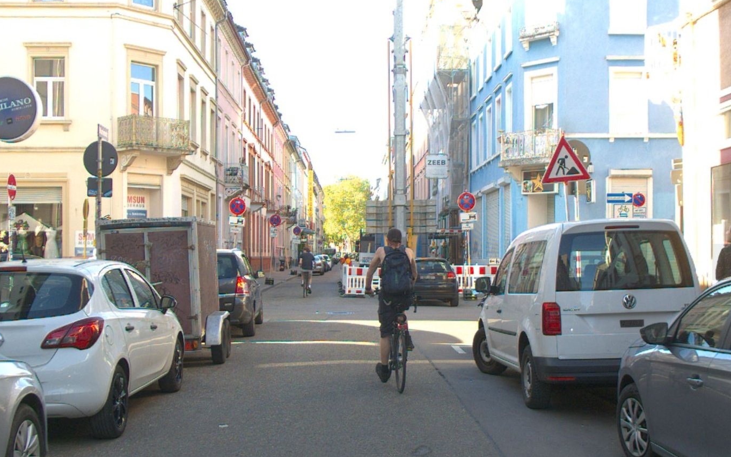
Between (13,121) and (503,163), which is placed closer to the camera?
(13,121)

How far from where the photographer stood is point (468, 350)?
1387cm

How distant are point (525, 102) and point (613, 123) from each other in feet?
9.98

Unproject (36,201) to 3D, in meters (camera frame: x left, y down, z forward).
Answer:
(10.82, -0.85, 28.52)

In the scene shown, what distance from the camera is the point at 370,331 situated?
55.6 feet

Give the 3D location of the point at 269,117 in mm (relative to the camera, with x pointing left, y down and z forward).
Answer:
(7312, -8047, 66097)

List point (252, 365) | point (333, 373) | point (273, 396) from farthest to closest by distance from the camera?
point (252, 365) > point (333, 373) > point (273, 396)

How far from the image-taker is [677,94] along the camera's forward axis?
1511 cm

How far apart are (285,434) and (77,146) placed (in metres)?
23.2

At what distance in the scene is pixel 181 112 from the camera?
32019mm

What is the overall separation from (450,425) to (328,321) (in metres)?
11.4

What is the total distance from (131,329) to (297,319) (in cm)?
1217

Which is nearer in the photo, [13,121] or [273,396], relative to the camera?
[273,396]

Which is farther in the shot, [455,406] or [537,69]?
[537,69]

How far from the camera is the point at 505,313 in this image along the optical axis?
33.3 feet

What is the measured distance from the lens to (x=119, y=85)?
28524 mm

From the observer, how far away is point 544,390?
850 cm

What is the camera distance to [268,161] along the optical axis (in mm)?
64692

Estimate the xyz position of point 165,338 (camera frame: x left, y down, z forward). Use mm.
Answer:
(2071, 1084, 8952)

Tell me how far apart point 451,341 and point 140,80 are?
77.2 ft

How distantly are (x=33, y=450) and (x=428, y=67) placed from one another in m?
40.8

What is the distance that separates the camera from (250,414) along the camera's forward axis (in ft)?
27.3

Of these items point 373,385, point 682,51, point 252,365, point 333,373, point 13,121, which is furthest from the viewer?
point 682,51
